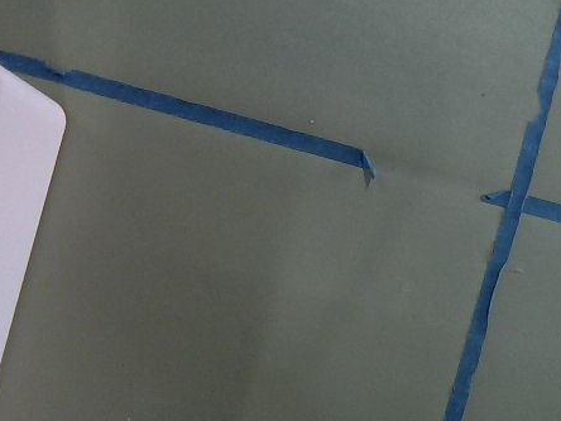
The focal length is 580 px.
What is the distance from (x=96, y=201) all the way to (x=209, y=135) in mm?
73

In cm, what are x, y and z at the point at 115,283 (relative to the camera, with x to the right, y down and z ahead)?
(-9.2, 4.1, 33.3)

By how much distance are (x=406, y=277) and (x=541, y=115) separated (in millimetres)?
118

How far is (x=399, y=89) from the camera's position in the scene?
324mm

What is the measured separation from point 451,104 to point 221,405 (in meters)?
0.21

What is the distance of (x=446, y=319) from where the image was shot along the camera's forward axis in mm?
324

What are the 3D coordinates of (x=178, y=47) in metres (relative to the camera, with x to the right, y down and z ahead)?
(-0.056, -0.091, 0.330)

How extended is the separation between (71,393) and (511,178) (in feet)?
0.90

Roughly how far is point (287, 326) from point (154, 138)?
5.07 inches

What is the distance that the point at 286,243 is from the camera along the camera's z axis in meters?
0.33

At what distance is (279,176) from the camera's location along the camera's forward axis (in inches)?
12.91

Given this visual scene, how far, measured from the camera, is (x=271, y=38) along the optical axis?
32.7 centimetres

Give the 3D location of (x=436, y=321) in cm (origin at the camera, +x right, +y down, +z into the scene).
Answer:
(8.8, 6.3, 32.4)

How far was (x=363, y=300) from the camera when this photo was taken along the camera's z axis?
1.070 ft

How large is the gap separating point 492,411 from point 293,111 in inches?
7.99

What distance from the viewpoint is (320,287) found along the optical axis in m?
0.33

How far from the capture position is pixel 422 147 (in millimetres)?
323

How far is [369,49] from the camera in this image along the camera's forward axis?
324 mm
